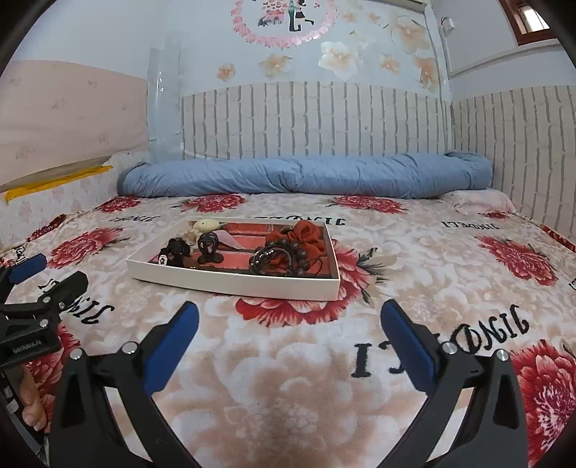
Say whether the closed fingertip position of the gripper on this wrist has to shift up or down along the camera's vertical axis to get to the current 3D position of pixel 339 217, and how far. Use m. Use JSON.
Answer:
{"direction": "up", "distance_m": 0.089}

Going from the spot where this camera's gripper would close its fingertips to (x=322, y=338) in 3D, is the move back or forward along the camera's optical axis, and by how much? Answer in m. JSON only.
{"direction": "forward", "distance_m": 0.087}

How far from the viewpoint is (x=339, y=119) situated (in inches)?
45.50

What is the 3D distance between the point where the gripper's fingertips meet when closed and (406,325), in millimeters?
70

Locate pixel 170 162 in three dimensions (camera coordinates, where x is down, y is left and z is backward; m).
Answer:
(-0.394, 0.634, -1.019)

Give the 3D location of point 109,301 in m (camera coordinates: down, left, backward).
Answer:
(0.098, 0.268, -0.240)

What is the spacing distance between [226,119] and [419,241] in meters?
1.25

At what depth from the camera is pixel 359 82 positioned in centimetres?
105.1

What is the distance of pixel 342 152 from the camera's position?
1230mm

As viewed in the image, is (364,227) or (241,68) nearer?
(364,227)

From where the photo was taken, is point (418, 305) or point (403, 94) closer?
point (418, 305)

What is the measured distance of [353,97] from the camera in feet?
3.59

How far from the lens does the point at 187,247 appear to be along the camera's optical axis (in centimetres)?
35.7

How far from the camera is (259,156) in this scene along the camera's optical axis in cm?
127.6

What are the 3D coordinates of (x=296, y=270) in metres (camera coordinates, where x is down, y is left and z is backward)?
(0.050, -0.011, -0.320)

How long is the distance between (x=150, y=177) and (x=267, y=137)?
70.5cm

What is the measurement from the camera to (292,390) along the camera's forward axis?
6.08 inches

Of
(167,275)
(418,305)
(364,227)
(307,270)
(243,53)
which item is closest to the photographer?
(418,305)

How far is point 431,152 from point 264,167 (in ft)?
3.58

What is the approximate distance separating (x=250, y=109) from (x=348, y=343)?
1.33 metres

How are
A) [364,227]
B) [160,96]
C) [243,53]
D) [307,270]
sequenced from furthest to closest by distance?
1. [160,96]
2. [243,53]
3. [364,227]
4. [307,270]

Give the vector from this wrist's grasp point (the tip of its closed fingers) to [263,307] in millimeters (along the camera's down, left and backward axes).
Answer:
(52, 32, -134)

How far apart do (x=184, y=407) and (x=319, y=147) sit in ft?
4.31

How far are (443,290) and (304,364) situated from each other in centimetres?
23.6

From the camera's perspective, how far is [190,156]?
50.95 inches

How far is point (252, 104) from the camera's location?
1.16m

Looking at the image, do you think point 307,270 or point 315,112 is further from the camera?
point 315,112
